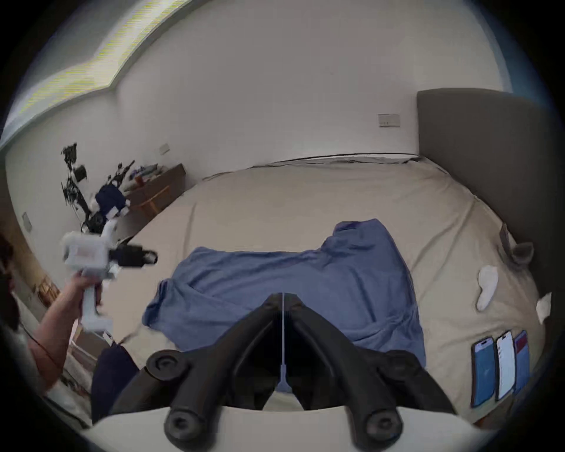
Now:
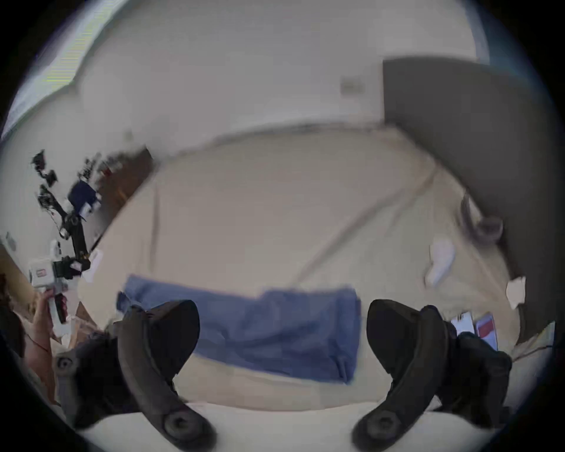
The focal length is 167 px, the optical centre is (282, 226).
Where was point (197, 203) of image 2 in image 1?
[241, 225]
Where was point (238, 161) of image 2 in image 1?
[280, 187]
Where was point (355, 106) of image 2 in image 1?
[391, 140]
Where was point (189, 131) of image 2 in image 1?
[227, 154]
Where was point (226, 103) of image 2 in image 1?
[267, 129]
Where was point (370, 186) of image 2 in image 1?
[419, 218]
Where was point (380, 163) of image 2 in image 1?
[423, 196]
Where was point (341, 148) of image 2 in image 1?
[384, 181]
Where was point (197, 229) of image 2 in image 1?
[242, 252]
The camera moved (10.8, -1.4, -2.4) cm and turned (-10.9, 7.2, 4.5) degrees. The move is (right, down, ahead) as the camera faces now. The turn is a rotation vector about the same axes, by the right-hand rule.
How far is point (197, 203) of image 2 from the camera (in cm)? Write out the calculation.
Same point in image 1: (241, 225)
Lens distortion: too large to triangulate
Estimated depth ≈ 67.3 cm
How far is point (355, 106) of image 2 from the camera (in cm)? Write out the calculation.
Same point in image 1: (391, 140)
Lens distortion: too large to triangulate
Estimated depth ≈ 96.9 cm
